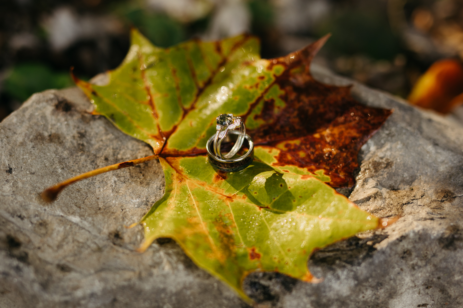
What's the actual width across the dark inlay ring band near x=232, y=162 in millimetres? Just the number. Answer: 21
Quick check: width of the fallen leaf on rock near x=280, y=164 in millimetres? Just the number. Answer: 140
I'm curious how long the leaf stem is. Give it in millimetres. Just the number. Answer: 48
